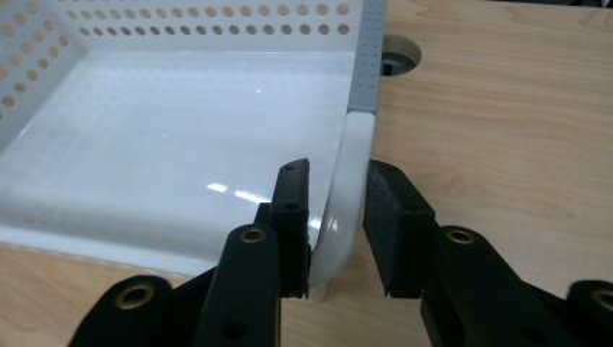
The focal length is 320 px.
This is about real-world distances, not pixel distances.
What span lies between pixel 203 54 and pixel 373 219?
23.8 cm

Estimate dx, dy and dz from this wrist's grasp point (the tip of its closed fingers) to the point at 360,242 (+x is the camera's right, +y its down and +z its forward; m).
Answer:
(0.022, 0.032, 0.062)

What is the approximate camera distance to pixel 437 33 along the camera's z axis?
0.255 meters

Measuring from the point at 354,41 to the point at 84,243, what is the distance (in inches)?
8.33

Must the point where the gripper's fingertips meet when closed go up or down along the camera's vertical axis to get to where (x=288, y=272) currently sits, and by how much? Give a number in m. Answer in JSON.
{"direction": "down", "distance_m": 0.018}

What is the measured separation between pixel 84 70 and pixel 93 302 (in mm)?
215

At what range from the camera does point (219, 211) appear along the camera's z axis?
0.195m

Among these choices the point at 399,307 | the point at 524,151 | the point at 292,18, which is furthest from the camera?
the point at 292,18

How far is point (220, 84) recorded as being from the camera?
0.250 meters

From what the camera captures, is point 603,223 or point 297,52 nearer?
point 603,223

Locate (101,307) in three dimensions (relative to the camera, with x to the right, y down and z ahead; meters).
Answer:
(-0.035, 0.023, 0.053)

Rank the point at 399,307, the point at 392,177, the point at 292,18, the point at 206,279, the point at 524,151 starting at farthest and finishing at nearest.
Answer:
1. the point at 292,18
2. the point at 524,151
3. the point at 399,307
4. the point at 392,177
5. the point at 206,279

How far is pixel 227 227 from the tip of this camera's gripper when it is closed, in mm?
99

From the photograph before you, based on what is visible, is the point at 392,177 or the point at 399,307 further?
the point at 399,307

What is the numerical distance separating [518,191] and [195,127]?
0.214m

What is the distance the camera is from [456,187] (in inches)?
7.26

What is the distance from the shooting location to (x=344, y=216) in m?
0.093

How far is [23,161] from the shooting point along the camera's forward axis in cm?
23.8

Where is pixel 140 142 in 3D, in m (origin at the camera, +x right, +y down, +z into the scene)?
(-0.122, -0.023, 0.232)

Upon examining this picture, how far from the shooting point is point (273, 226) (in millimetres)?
75

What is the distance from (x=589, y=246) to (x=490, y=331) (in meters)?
0.162

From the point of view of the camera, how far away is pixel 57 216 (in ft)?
0.688

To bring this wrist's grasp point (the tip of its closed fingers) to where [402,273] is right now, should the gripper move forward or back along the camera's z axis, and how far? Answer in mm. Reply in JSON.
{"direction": "back", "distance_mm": 34}

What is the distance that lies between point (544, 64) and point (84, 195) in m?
0.337

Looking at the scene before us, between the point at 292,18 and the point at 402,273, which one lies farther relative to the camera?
the point at 292,18

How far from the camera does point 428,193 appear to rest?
18.4 cm

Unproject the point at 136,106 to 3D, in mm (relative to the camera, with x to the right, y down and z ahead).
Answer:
(-136, -54, 252)
